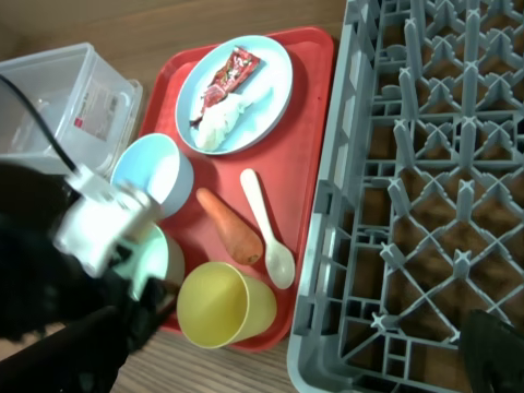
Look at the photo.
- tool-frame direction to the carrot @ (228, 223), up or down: down
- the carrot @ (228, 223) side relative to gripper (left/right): left
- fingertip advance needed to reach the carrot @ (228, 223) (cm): 28.8
